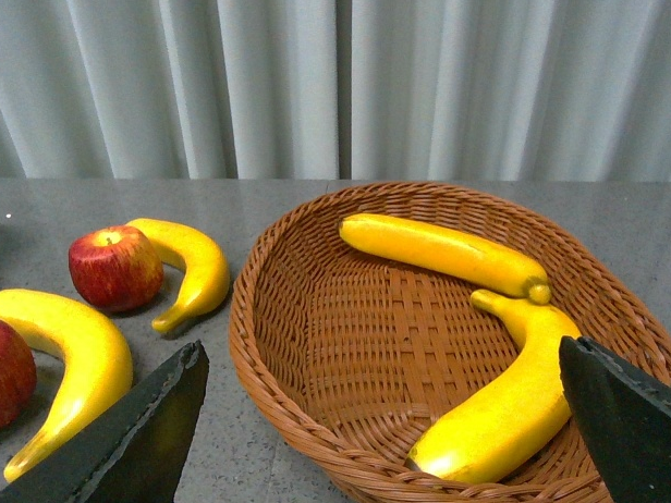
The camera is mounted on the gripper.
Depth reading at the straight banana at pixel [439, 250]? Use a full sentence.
The range from the camera to the straight banana at pixel [439, 250] is 37.3 centimeters.
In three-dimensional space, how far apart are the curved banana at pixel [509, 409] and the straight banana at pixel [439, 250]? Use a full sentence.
Going straight from the curved banana at pixel [509, 409] to the straight banana at pixel [439, 250] covers 17.6 centimeters.
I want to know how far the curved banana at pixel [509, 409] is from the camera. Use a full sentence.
The curved banana at pixel [509, 409] appears at a camera distance of 21.6 centimeters.
